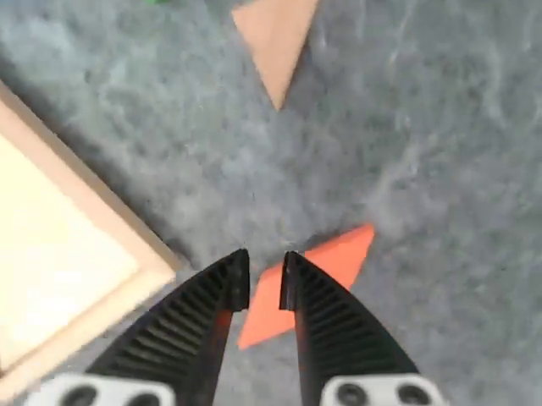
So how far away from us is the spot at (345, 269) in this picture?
0.156 m
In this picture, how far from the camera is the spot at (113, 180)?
0.152 m
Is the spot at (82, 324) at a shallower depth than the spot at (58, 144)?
Nope
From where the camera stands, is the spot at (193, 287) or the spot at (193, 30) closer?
The spot at (193, 287)
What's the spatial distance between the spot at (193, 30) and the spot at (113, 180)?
0.065 m
